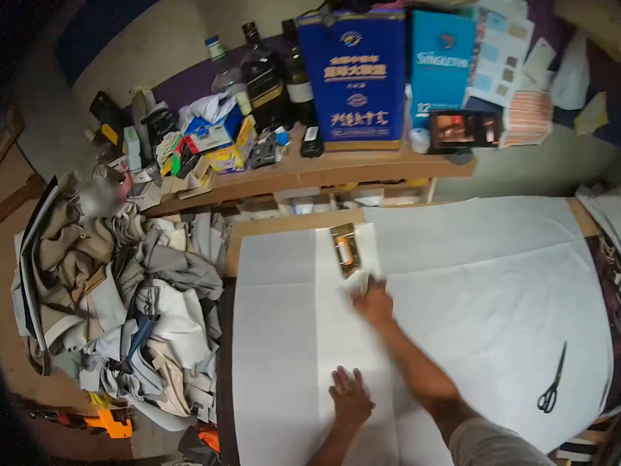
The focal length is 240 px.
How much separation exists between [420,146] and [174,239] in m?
0.682

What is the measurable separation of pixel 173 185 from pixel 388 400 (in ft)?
2.425

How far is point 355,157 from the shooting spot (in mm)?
496

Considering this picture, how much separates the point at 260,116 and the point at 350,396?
0.764 m

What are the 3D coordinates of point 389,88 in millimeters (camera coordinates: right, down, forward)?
(128, -252, 342)

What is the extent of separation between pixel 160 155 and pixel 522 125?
1038mm

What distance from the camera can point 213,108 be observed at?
0.399 meters

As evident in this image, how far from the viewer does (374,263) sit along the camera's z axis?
0.691m

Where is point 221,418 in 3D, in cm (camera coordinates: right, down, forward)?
(-31.5, 58.7, 55.7)

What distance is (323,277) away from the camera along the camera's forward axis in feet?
2.304

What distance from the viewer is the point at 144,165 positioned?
51.2 centimetres

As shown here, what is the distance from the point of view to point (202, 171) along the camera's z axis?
1.602 ft

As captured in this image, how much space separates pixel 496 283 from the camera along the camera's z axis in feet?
1.817

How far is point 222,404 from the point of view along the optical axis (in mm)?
575

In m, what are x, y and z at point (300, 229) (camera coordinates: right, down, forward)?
(-0.034, -0.010, 0.812)

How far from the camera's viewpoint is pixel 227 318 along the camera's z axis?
0.720m

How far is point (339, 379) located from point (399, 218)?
1.709 ft
